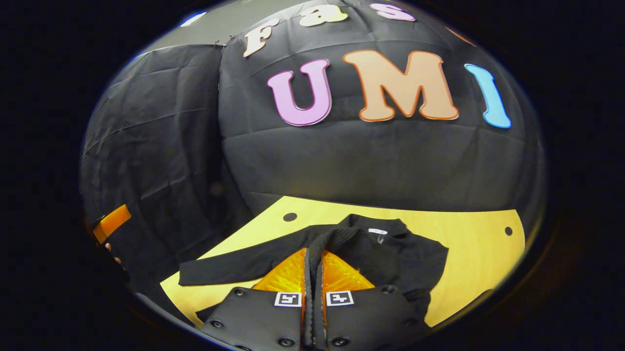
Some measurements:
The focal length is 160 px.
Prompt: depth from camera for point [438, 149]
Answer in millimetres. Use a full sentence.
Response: From the lens, point [438, 149] is about 375 mm away.

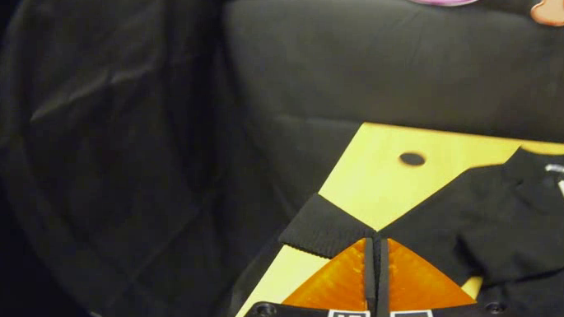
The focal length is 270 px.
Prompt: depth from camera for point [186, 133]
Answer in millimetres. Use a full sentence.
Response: From the lens, point [186, 133] is about 584 mm away.

